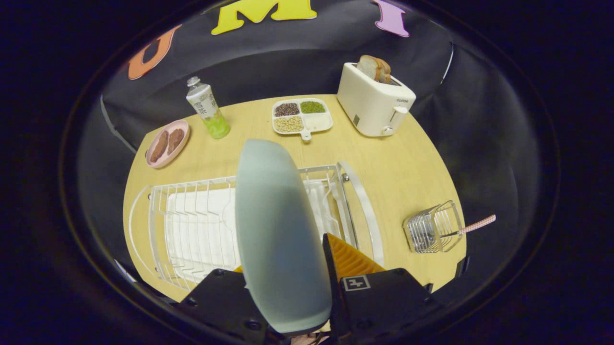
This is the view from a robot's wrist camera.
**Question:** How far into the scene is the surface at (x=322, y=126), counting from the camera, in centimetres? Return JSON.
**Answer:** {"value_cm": 40.9}

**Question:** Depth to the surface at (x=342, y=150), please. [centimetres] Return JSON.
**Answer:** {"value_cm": 38.3}

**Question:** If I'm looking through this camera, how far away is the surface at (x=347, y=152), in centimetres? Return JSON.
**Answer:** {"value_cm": 38.1}

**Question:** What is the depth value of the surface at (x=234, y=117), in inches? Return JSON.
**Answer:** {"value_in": 17.6}

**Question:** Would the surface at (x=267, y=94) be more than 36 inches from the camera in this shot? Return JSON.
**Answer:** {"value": false}

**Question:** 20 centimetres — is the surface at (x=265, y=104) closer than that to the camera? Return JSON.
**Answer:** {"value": false}

